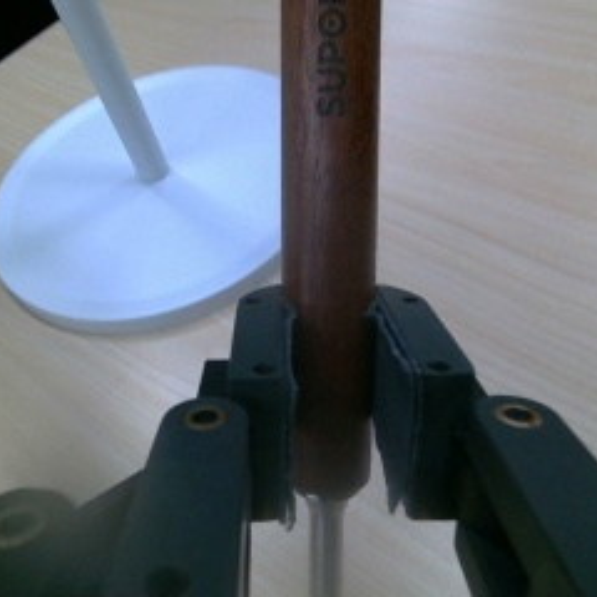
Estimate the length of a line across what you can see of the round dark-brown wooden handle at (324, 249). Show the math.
Actual span ≈ 1.5 cm
Edges: (284, 249), (374, 249)
Span in the image = 374 - 284 = 90 px
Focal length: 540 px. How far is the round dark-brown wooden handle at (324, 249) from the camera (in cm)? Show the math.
Depth = focal length * actual span / span in the image = 540 * 1.5 / 90 = 9.0 cm
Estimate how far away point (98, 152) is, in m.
0.340
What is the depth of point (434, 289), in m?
0.248
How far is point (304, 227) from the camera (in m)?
0.091
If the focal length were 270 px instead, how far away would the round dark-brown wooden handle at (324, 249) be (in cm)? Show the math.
Depth = focal length * actual span / span in the image = 270 * 1.5 / 90 = 4.5 cm
